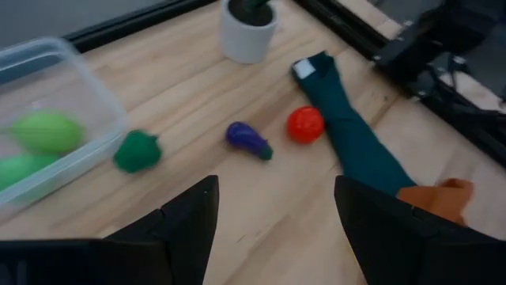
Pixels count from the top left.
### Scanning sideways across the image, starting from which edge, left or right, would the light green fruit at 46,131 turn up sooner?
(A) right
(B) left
(B) left

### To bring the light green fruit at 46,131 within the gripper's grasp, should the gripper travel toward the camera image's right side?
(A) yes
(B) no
(B) no

